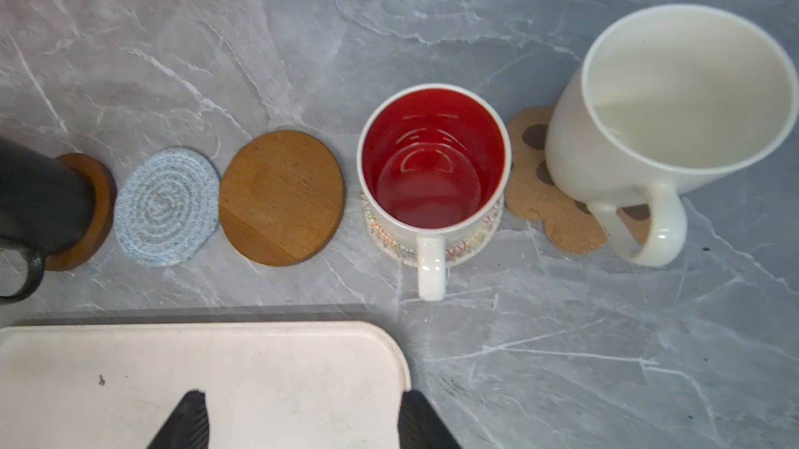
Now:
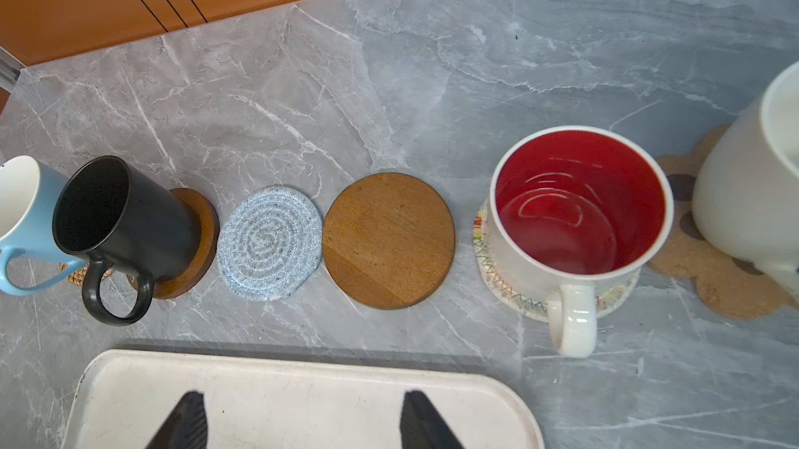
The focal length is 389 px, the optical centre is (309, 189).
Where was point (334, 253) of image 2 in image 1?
[230, 215]
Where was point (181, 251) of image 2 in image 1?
[74, 222]
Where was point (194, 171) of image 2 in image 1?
[88, 133]
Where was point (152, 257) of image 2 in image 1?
[39, 230]
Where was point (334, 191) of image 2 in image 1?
[232, 151]
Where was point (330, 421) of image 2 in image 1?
[228, 375]
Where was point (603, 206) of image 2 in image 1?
[471, 158]
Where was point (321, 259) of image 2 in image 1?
[219, 221]
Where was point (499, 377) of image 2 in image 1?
[377, 321]
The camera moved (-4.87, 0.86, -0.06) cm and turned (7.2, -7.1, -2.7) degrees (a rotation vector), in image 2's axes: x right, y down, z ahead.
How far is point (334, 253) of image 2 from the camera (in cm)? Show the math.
Same point in image 1: (230, 215)
Lens distortion: small
With the camera's turn undone = (230, 215) rotated by (-7.2, 7.1, 2.7) degrees = (276, 261)
Parallax in x = 276 - 334 = -58 px
Pixels from centre = 276 - 309 = -33 px
Depth = (focal length * move right - pixels from centre * move ahead) / parallax = (389 * (-4.87) - (-33) * (-0.06)) / (-58) = (-1894.43 - 1.98) / (-58) = -1896.41 / (-58) = 32.7 cm
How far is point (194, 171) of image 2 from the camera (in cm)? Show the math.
Same point in image 1: (88, 133)
Lens distortion: small
With the camera's turn undone = (88, 133) rotated by (-7.2, 7.1, 2.7) degrees = (151, 176)
Parallax in x = 151 - 194 = -43 px
Pixels from centre = 151 - 309 = -158 px
Depth = (focal length * move right - pixels from centre * move ahead) / parallax = (389 * (-4.87) - (-158) * (-0.06)) / (-43) = (-1894.43 - 9.48) / (-43) = -1903.91 / (-43) = 44.3 cm
